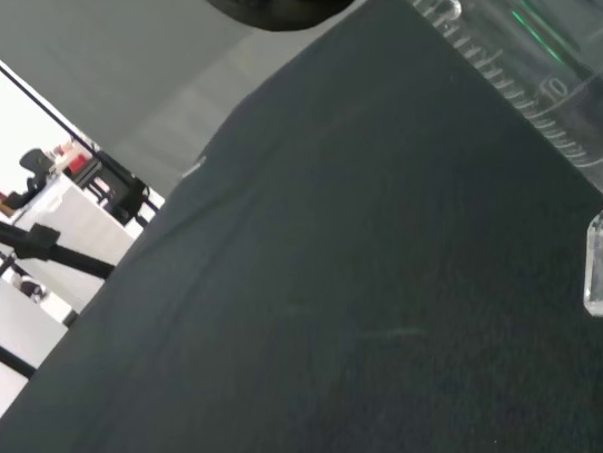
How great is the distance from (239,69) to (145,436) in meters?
1.743

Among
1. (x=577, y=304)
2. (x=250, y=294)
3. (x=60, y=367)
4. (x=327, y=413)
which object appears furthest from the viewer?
(x=60, y=367)

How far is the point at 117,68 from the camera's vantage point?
2159 mm

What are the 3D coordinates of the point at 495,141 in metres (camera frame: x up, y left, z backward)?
(0.037, -0.086, -0.304)

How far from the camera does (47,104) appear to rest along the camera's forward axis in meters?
2.589

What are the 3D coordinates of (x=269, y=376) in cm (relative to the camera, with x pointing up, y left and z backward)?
(-6.6, 1.4, -29.5)

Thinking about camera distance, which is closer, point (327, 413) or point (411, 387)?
point (411, 387)

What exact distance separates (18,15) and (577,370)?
2.302 m

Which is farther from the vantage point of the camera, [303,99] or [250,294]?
[303,99]

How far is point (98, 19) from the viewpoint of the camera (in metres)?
2.051

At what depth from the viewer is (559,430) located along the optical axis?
167mm

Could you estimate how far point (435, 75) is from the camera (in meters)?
0.427

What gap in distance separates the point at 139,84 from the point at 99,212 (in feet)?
2.187

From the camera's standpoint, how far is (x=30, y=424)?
522mm

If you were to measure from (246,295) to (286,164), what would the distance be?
17.1cm

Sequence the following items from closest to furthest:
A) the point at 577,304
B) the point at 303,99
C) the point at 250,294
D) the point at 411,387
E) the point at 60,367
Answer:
the point at 577,304, the point at 411,387, the point at 250,294, the point at 60,367, the point at 303,99

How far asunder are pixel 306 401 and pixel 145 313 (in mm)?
284

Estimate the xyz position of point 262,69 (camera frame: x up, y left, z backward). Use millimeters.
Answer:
(453, 114, -1965)

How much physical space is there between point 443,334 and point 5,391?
91.21 inches

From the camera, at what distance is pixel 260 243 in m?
0.436

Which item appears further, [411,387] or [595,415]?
[411,387]

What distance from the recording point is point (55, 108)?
2382mm

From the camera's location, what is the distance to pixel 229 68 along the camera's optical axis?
2.001 metres
